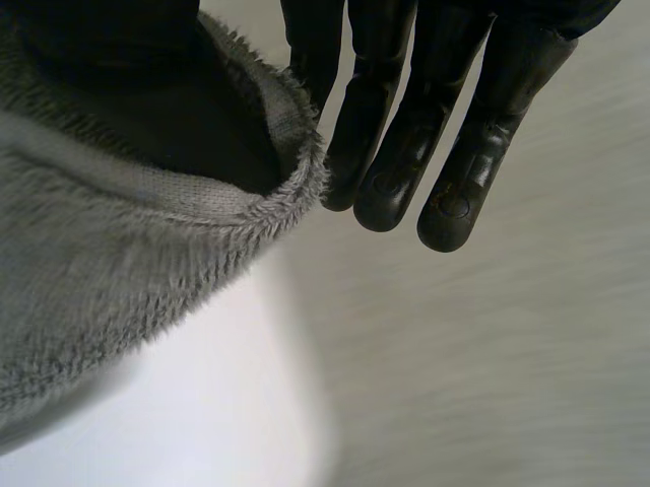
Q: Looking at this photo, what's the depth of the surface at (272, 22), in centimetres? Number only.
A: 64.3
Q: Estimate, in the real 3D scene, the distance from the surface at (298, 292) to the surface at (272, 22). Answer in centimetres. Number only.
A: 43.8
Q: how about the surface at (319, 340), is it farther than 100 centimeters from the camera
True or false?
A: False
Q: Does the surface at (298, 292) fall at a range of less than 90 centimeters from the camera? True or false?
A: True
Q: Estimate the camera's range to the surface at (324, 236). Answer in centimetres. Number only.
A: 61.8
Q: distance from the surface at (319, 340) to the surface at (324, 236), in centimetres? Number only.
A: 17.1
